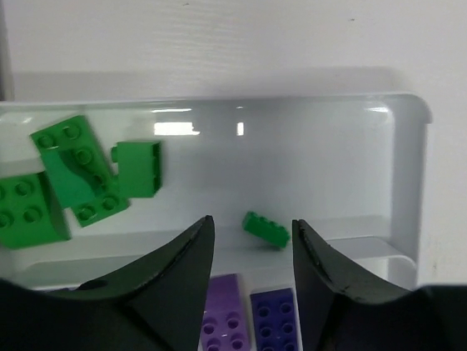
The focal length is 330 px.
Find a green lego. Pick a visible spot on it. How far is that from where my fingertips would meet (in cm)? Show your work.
Where the fingertips would meet: at (252, 224), depth ≈ 14.9 cm
Green lego: at (32, 220), depth ≈ 19.0 cm
Forward = object depth - fingertip depth = 19.0 - 14.9 = 4.1 cm
Right of the fingertips ≈ -13.2 cm
Down from the fingertips ≈ 0.3 cm
Total distance = √(forward² + right² + down²) = √(4.1² + (-13.2)² + 0.3²) = 13.8 cm
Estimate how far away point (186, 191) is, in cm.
21.9
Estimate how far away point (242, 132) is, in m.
0.217
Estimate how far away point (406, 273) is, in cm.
22.4
